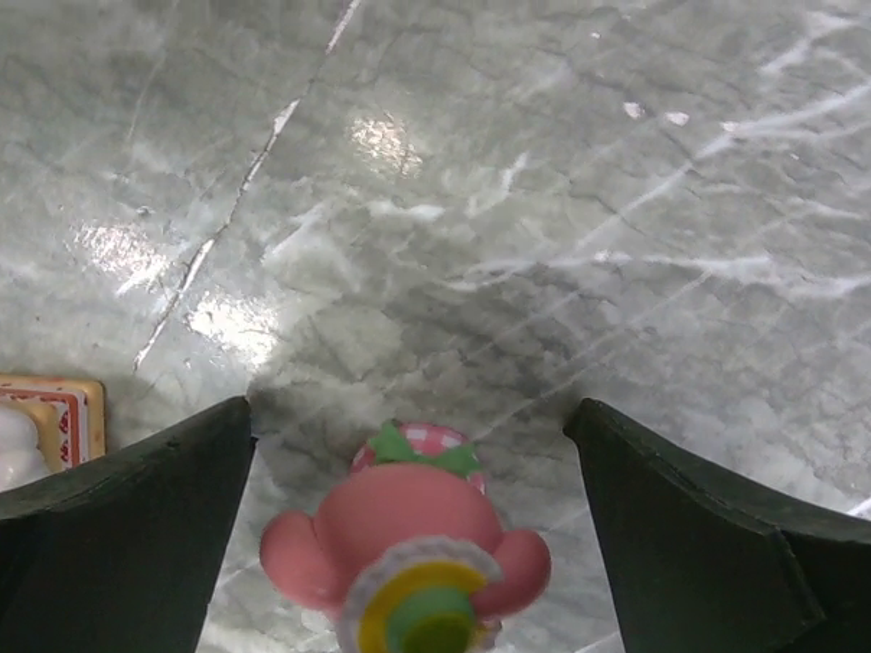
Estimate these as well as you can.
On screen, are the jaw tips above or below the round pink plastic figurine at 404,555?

above

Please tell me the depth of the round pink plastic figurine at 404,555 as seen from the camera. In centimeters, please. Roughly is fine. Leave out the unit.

10

